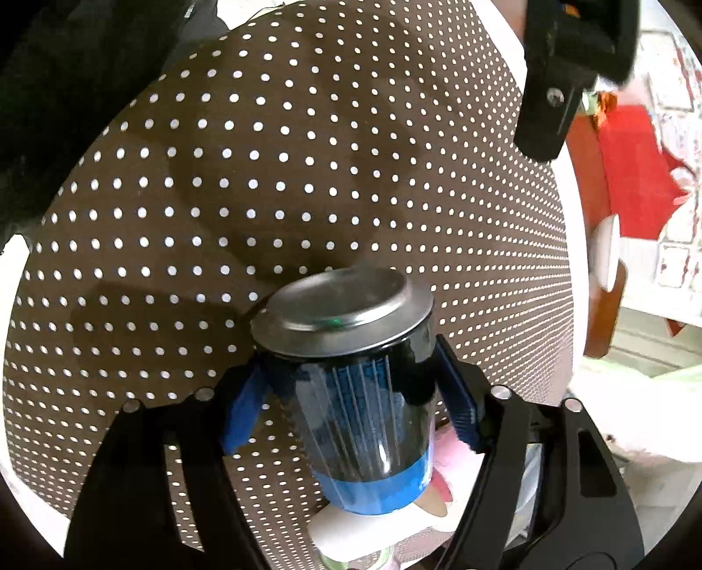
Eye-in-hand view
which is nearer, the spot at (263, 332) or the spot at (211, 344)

spot at (263, 332)

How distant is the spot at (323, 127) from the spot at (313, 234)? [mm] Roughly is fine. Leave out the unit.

54

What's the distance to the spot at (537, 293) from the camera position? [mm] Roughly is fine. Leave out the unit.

238

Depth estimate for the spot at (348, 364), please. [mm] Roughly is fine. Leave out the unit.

73

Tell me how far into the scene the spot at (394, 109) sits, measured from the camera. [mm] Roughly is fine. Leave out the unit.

133

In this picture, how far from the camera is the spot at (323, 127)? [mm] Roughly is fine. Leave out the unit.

118

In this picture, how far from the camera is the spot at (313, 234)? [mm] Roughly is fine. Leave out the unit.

125

